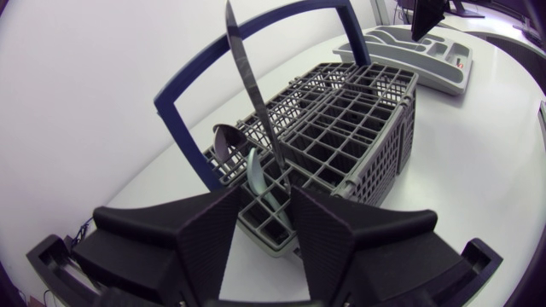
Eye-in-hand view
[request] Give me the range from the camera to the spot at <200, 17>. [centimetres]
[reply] The camera is 51.6 cm from the spot at <200, 17>.
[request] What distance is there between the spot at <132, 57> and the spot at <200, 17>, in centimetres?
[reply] Estimated: 25.1 cm.
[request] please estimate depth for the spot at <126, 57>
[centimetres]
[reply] Depth: 43.4 cm.
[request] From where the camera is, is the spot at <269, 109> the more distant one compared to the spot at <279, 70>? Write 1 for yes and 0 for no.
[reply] 0
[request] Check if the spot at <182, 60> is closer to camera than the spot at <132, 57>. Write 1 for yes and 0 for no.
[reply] 0
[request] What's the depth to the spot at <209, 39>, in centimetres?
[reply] I'd say 56.2 cm.
